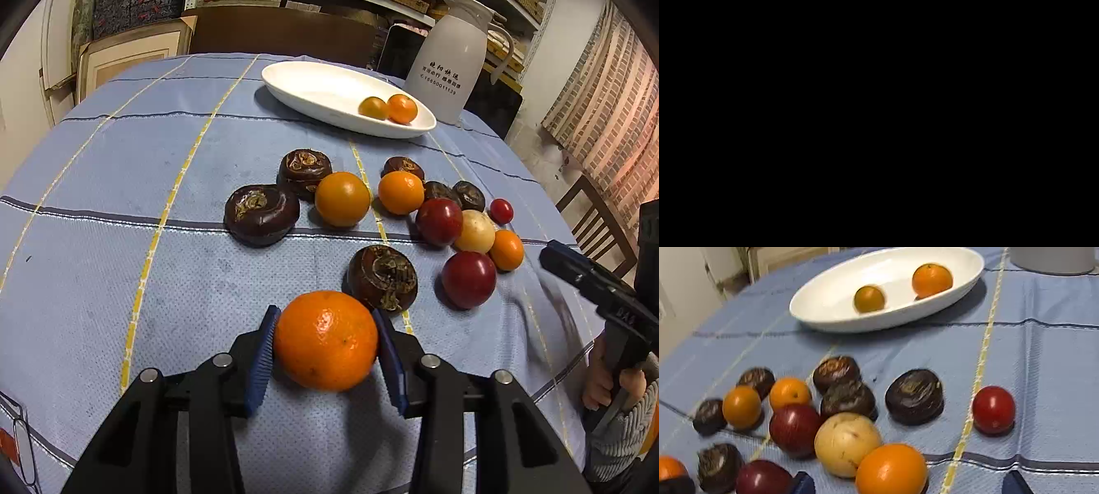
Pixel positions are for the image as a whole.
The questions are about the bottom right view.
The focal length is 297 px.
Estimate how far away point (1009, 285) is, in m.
0.346
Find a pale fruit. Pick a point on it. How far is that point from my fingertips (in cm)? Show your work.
Where the fingertips would meet: at (912, 479), depth ~ 12.9 cm
Pale fruit: at (847, 437), depth ~ 16.8 cm
Forward = object depth - fingertip depth = 16.8 - 12.9 = 3.9 cm
Right of the fingertips ~ -3.7 cm
Down from the fingertips ~ -1.4 cm
Straight-line distance = sqrt(forward**2 + right**2 + down**2) = sqrt(3.9**2 + (-3.7)**2 + (-1.4)**2) = 5.6 cm
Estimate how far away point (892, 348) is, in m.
0.282
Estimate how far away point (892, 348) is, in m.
0.282
